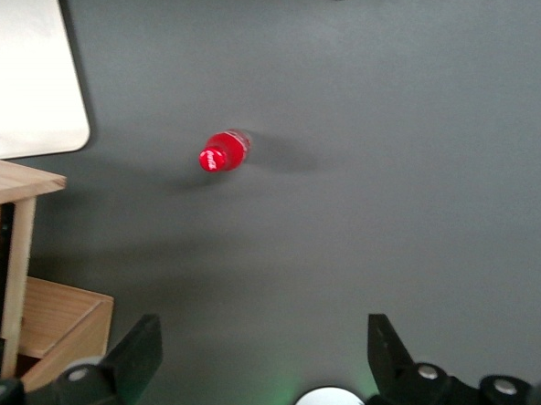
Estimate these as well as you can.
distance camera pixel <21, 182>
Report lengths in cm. 37.1 cm.
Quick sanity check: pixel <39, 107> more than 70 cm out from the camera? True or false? False.
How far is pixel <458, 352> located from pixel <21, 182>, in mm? 743 mm.
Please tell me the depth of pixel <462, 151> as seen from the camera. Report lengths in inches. 22.1 in.
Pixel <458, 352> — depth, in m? 0.653 m.
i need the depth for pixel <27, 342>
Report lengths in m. 0.490 m.
